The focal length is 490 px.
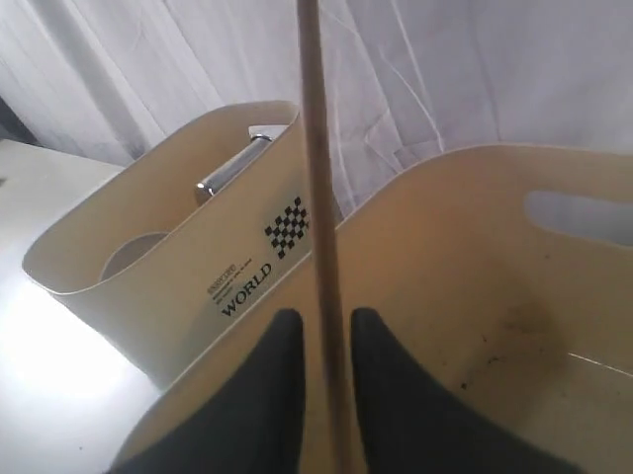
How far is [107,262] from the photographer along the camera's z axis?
49.9cm

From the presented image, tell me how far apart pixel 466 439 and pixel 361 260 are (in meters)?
0.232

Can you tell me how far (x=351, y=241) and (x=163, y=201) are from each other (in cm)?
32.0

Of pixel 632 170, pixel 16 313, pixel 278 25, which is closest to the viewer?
pixel 632 170

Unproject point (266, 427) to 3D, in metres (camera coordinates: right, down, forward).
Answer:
(-0.008, 0.034, 0.078)

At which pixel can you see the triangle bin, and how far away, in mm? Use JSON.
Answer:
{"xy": [494, 247], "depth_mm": 330}

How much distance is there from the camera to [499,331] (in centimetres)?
35.6

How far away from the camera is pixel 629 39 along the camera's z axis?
272 mm

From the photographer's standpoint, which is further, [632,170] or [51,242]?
[51,242]

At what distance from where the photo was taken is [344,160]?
52.2 cm

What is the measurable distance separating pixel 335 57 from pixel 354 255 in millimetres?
217

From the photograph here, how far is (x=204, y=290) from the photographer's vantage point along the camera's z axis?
38.3 centimetres

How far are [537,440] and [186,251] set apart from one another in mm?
261

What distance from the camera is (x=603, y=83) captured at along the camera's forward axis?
29.7 centimetres

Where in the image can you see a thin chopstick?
(317, 197)

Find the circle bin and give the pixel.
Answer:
[169,226]

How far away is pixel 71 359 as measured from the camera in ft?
1.766

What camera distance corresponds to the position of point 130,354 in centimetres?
39.0

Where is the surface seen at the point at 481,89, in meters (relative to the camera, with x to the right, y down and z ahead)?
(0.120, -0.091, 0.356)
